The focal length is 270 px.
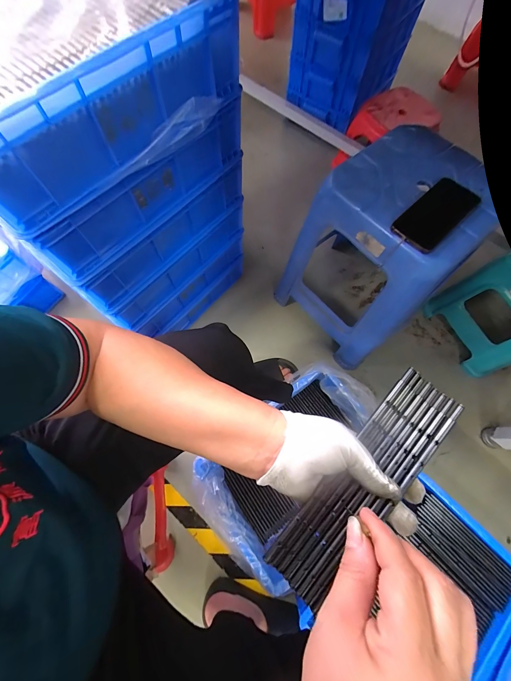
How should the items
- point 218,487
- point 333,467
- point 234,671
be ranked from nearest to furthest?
point 333,467 → point 234,671 → point 218,487

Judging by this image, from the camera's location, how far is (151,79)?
335 millimetres

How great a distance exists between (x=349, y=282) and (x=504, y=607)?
839 millimetres

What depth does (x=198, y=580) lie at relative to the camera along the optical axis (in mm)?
609

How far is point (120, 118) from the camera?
34.4cm

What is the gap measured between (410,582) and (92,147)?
1.700ft

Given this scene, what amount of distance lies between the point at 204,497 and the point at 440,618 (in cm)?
49.1

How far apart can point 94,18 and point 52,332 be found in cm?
40.1

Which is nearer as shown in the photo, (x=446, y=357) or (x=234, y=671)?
(x=234, y=671)

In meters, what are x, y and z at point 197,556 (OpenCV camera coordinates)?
(-0.146, 0.541, 0.665)

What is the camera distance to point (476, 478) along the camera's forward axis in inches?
27.25

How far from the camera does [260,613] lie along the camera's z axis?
53.4 centimetres

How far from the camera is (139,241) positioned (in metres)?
0.468

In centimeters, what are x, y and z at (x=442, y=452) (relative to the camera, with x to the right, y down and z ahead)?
(51.5, 30.8, 73.3)

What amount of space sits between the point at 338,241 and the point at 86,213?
76.0cm

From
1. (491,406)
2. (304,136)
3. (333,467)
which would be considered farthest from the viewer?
(304,136)

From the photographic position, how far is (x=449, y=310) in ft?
2.528

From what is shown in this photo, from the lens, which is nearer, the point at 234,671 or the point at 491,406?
the point at 234,671

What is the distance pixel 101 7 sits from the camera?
0.344 metres

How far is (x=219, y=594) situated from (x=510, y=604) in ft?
1.962

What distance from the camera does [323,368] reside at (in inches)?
27.09

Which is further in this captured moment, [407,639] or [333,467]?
[333,467]

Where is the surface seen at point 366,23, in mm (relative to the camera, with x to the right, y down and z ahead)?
(312, -892, 747)
